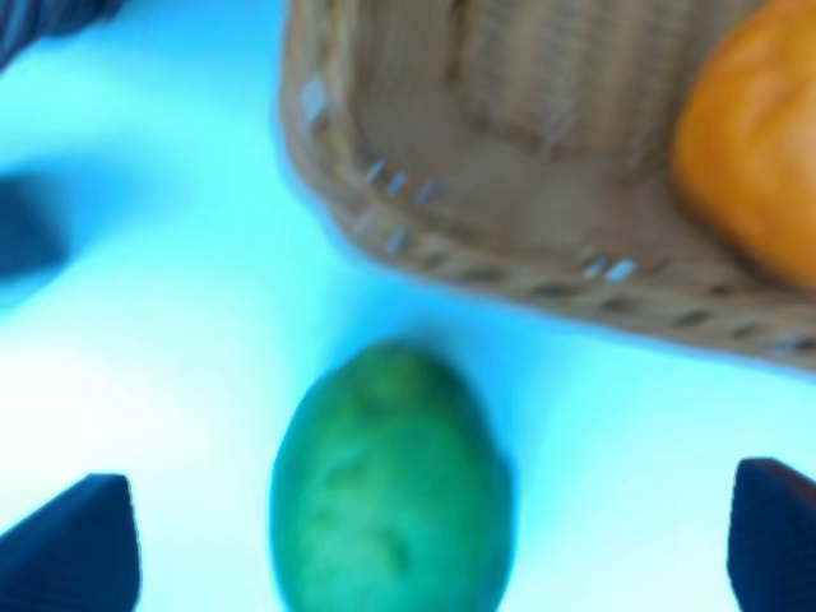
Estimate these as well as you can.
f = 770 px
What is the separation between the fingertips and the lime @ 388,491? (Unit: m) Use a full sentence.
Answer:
The Euclidean distance from the gripper fingertips to the lime @ 388,491 is 0.064 m.
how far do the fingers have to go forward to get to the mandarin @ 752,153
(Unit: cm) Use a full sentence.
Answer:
The fingertips would come level with the mandarin @ 752,153 after a forward move of 7.0 cm.
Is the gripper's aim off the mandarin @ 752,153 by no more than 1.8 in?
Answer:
no
